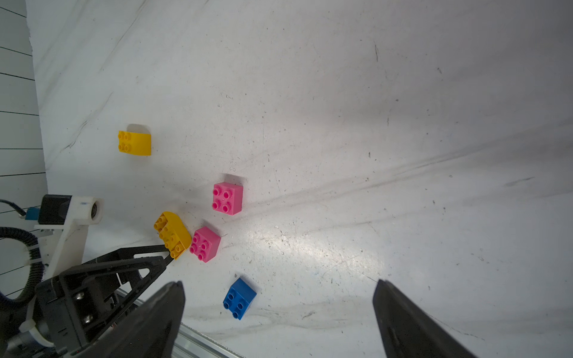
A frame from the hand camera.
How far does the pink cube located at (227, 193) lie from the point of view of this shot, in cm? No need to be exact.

Around 24 cm.

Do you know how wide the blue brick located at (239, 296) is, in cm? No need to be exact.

Around 3 cm.

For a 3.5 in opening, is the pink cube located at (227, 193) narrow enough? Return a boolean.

True

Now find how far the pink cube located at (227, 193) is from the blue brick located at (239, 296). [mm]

Around 125 mm.

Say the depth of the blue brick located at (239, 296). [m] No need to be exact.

Around 0.26 m.

